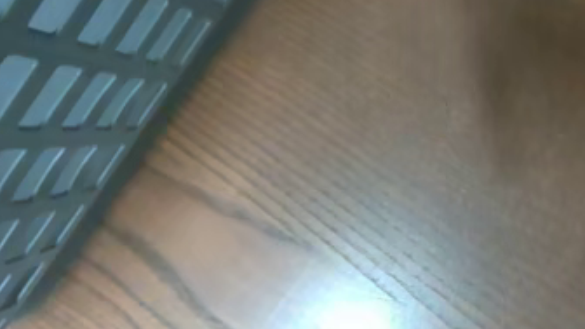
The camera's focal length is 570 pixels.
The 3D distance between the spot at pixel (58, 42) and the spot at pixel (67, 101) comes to 0.031 metres.
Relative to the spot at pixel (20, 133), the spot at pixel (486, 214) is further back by 0.064 metres.
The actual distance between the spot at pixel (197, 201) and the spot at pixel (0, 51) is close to 0.160 metres.
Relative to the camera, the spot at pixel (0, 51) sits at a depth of 0.182 metres.
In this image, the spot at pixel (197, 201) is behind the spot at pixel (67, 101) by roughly 0.104 metres.
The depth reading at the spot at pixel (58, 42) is 0.200 metres.
